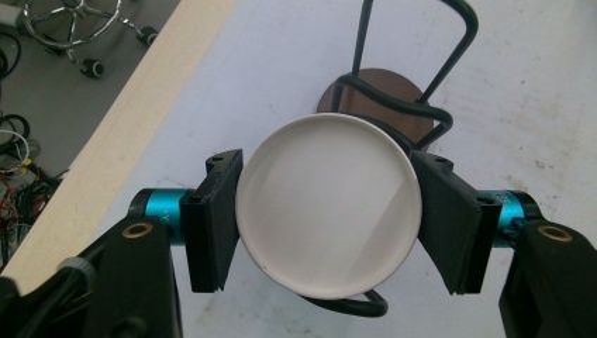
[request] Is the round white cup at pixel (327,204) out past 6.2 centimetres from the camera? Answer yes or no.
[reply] Yes.
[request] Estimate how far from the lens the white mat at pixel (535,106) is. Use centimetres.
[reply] About 28.9 centimetres from the camera.
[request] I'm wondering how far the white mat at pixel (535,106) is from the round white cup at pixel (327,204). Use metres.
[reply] They're about 0.300 metres apart.
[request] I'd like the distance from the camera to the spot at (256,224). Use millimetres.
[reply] It's about 95 millimetres away.
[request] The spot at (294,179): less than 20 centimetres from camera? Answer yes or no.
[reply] Yes.
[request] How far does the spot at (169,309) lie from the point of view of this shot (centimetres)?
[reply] It's roughly 5.0 centimetres from the lens.
